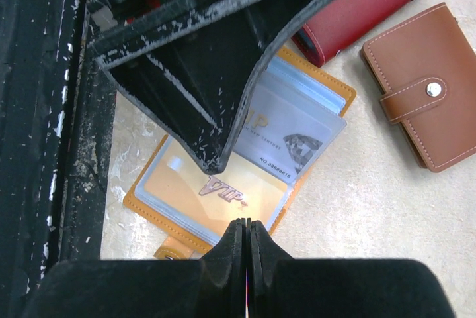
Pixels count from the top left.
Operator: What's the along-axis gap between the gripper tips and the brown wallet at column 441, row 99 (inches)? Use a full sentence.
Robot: Measured along the approach axis, the fingertips are short of the brown wallet at column 441, row 99 by 3.4 inches.
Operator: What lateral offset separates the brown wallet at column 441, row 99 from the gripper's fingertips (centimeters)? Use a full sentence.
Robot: Seen from the wrist camera, the brown wallet at column 441, row 99 is offset from the fingertips by 13.3 centimeters to the right.
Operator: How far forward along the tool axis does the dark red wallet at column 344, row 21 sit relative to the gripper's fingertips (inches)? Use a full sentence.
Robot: Depth-wise, along the approach, the dark red wallet at column 344, row 21 lies in front of the fingers by 5.1 inches.
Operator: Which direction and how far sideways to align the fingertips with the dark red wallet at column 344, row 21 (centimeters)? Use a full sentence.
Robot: The off-center distance of the dark red wallet at column 344, row 21 from the gripper centerline is 7.0 centimeters to the right.
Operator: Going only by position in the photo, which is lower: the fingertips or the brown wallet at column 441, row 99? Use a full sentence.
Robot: In the photo, the fingertips appear lower than the brown wallet at column 441, row 99.
